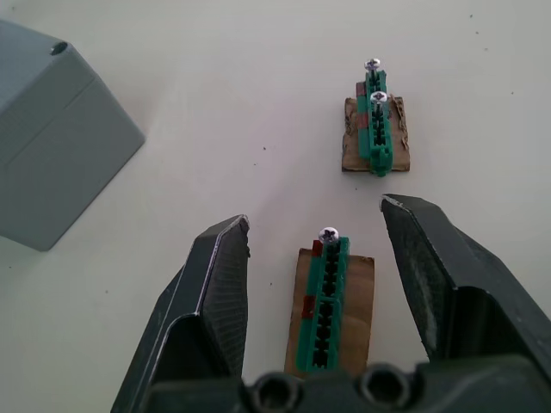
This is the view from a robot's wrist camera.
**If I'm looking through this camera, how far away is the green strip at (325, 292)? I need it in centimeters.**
roughly 10.5 centimeters

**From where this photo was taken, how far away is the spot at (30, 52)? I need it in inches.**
roughly 4.6 inches

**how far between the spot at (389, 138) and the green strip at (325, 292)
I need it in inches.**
roughly 2.4 inches

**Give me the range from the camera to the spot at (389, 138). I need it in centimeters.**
roughly 12.5 centimeters

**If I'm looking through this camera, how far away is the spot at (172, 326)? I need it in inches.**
roughly 2.4 inches

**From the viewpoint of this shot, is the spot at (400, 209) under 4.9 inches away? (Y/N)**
Y

